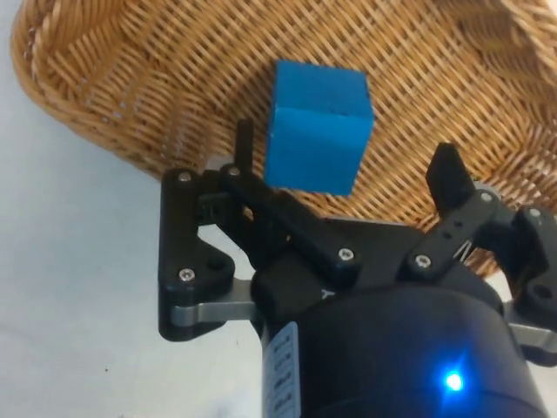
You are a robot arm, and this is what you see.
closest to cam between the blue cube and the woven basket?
the blue cube

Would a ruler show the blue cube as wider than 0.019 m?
yes

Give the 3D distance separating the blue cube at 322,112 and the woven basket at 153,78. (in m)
0.111 m

